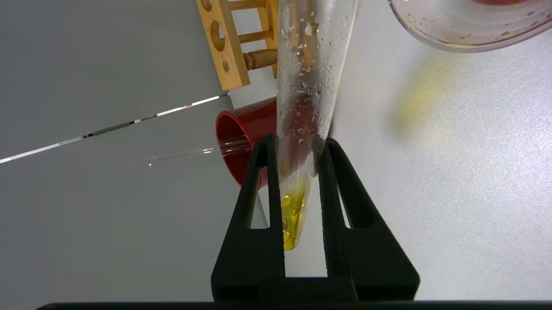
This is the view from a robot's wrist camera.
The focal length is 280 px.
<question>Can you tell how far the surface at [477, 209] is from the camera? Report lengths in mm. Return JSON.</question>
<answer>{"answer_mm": 189}</answer>
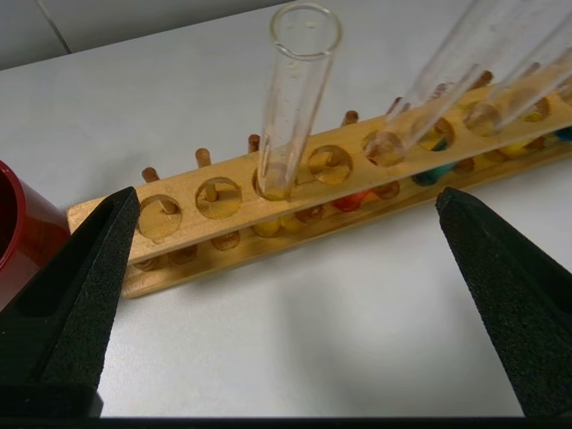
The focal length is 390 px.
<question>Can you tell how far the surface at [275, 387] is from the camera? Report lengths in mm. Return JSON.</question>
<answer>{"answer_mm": 239}</answer>
